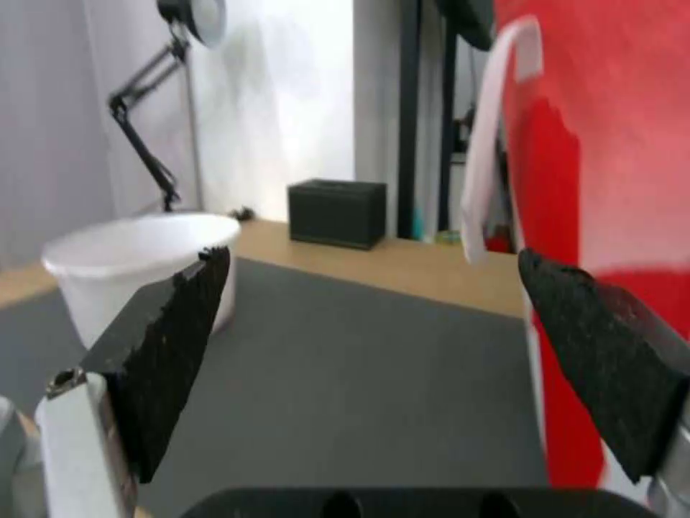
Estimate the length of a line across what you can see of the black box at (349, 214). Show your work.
Actual span ≈ 21.9 cm
Edges: (289, 211), (385, 217)
Apparent span = √((385 - 289)² + (217 - 211)²) = 96 px
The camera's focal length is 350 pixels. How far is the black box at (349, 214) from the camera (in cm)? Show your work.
Distance from the camera = focal length × actual span / apparent span = 350 × 21.9 / 96 = 79.8 cm
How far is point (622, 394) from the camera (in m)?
0.084
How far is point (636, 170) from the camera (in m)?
0.150
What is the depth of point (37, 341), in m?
0.469
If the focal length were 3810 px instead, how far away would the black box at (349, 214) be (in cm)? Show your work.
Distance from the camera = focal length × actual span / apparent span = 3810 × 21.9 / 96 = 869.2 cm
